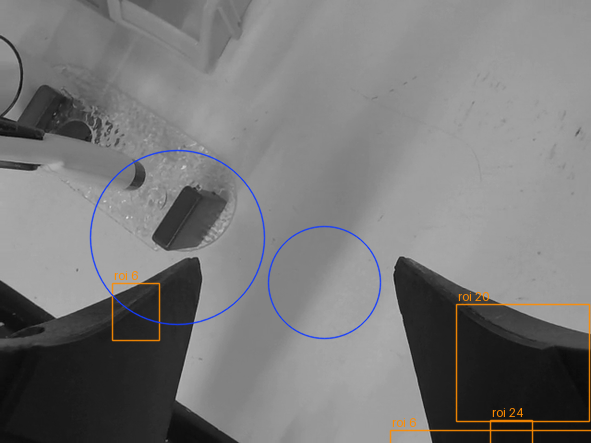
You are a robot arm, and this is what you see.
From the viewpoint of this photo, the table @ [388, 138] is 38.1 cm away.
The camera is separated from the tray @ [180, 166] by 40.2 cm.
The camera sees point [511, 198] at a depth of 36.6 cm.
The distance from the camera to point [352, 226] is 38.3 cm.
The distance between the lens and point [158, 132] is 40.7 cm.
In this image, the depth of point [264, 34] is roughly 39.7 cm.
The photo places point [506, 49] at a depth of 36.9 cm.
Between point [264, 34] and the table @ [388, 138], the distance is 17.9 cm.
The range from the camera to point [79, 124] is 37.4 cm.
